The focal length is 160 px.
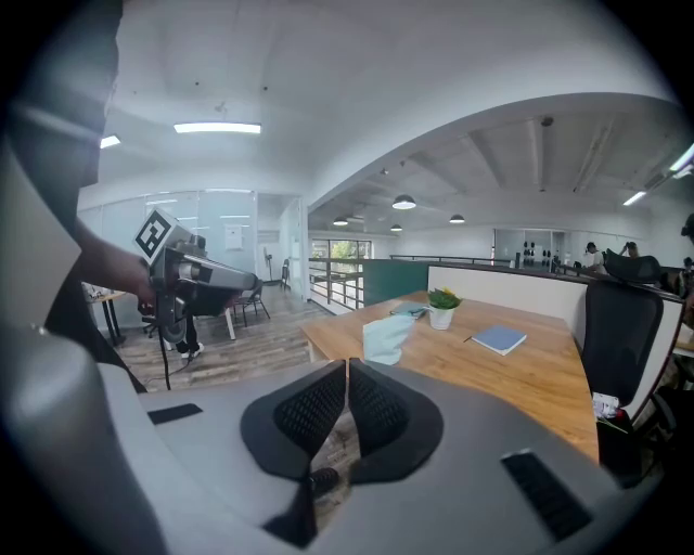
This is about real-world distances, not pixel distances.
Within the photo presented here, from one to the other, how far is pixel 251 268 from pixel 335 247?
9.774 ft

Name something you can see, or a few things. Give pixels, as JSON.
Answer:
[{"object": "black chair", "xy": [622, 324]}]

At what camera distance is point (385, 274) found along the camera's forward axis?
1.533 metres

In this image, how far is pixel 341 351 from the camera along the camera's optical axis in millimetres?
511

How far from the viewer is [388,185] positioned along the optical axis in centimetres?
443.1

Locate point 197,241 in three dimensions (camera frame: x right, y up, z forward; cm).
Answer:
(-23.6, 5.7, 20.1)

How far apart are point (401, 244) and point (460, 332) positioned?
578.2cm

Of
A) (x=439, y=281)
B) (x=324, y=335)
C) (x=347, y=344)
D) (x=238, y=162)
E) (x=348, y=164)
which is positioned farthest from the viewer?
(x=238, y=162)

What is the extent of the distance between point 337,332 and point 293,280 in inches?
139.79

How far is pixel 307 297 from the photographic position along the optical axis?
3544mm

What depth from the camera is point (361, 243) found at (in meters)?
5.743

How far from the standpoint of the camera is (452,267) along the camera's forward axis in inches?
40.92

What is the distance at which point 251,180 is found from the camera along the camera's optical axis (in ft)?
8.333

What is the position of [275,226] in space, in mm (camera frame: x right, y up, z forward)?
(-1926, 1365, 4038)

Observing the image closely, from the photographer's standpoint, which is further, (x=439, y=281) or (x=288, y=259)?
(x=288, y=259)

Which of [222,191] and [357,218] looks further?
[357,218]

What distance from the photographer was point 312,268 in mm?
3571

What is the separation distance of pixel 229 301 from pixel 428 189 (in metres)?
5.583
